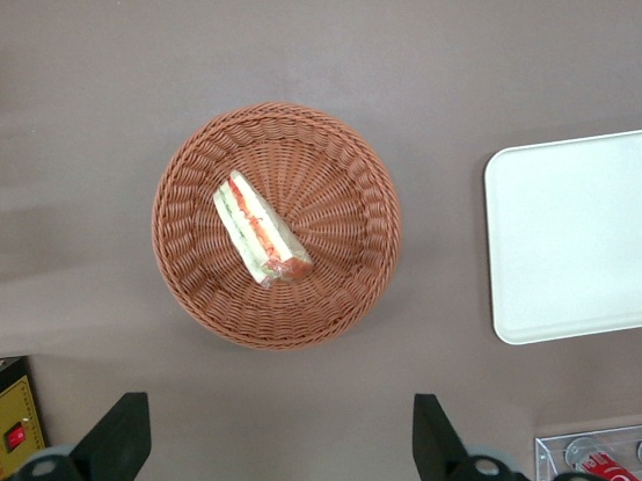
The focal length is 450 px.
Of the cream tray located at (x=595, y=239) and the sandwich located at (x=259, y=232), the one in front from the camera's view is the sandwich.
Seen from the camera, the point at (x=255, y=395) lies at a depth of 24.4 in.
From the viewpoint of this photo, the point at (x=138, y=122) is 21.9 in away.
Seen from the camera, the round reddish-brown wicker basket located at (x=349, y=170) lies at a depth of 21.9 in.
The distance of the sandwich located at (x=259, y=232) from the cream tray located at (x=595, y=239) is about 17.6 in.
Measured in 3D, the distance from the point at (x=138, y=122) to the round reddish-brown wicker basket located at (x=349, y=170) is 10.5 in.
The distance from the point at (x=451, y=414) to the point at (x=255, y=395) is 11.0 in.
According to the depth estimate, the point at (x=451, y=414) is 25.0 in from the camera.
